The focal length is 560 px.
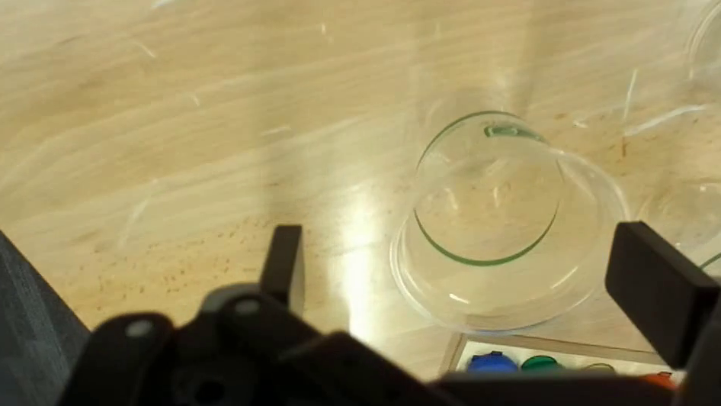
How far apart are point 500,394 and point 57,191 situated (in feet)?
1.096

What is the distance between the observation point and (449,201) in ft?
1.085

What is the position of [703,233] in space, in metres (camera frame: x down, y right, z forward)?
(0.019, 0.206, 0.333)

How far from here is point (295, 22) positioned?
289 mm

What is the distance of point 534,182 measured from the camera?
1.054ft

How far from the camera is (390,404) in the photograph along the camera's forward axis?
3.10 inches

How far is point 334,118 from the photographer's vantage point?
1.021 ft

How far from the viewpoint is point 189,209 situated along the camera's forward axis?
1.135 feet

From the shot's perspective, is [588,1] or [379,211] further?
[379,211]

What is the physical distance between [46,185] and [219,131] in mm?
119

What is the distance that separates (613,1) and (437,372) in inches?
10.43

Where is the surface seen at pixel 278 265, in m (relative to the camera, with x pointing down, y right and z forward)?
(0.015, -0.019, 0.130)

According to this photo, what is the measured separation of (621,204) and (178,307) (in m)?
0.293

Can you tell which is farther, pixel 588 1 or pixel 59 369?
pixel 59 369

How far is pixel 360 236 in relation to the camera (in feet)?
1.142

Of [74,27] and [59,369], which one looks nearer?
[74,27]

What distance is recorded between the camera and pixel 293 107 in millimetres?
310

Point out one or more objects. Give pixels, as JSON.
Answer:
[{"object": "blue peg", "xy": [492, 362]}]
